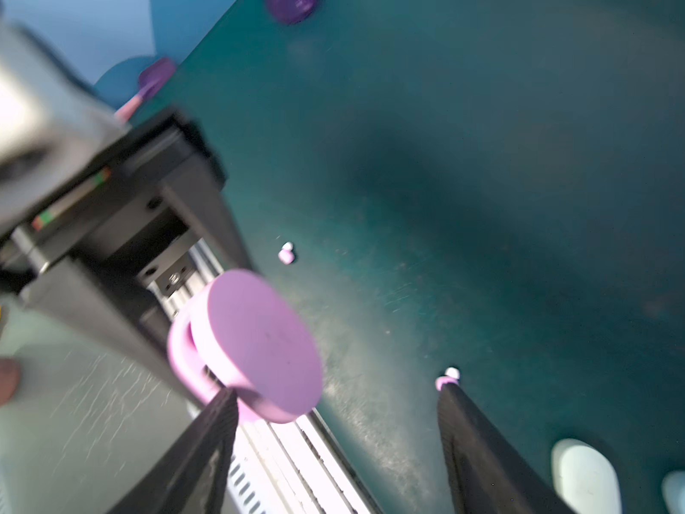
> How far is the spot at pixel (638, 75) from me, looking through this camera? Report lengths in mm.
Roughly 344 millimeters from the viewpoint.
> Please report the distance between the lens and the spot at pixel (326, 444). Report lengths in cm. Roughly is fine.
Maybe 35 centimeters.
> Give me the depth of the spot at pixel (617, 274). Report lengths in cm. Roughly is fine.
The depth is 31 centimeters.
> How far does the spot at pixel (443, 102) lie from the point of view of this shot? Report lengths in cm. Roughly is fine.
40 centimeters, roughly.
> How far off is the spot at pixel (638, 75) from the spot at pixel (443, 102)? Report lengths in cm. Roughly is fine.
21 centimeters
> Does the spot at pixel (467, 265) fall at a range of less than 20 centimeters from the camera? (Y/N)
N
